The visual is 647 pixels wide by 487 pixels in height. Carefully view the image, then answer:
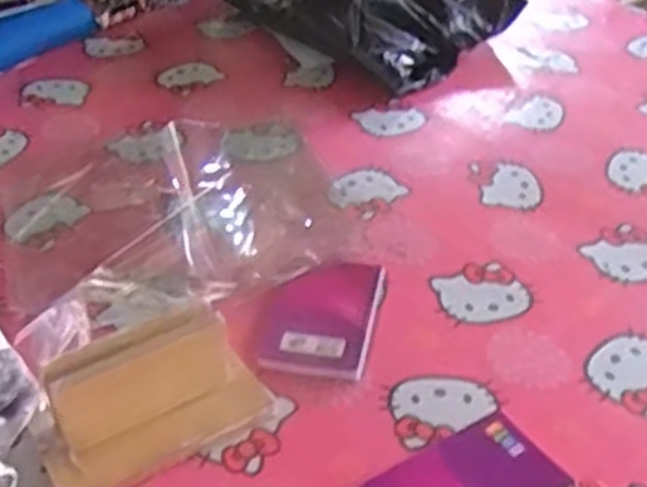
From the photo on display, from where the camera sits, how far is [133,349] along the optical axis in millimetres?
604

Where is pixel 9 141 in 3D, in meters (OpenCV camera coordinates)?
(-0.344, -0.112, 0.951)

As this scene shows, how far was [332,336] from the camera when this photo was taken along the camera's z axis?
2.308 ft

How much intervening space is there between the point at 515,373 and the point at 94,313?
34.8 centimetres

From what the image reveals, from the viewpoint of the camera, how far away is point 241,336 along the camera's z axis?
0.705m

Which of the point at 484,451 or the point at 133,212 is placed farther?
the point at 133,212

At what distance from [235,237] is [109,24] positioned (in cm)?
50.4

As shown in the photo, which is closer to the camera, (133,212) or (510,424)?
(510,424)

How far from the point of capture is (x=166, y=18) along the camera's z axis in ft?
3.967

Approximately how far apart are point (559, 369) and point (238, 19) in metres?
0.719

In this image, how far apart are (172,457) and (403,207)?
36.3 cm

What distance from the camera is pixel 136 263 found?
2.597ft

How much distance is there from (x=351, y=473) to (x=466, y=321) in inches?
7.26

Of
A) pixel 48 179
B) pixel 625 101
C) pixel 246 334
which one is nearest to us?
pixel 246 334

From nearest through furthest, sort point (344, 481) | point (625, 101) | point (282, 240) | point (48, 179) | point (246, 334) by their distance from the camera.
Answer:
1. point (344, 481)
2. point (246, 334)
3. point (282, 240)
4. point (48, 179)
5. point (625, 101)

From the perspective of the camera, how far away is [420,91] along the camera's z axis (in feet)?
3.383

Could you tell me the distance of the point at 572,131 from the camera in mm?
981

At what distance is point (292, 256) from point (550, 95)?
0.440 metres

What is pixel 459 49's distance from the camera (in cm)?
108.5

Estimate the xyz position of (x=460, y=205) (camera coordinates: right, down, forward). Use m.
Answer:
(0.136, -0.037, 0.863)

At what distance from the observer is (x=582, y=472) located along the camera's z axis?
60.6 centimetres

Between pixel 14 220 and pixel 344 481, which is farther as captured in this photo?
pixel 14 220

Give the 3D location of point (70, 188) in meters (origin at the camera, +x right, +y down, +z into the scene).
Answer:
(-0.253, -0.055, 0.871)
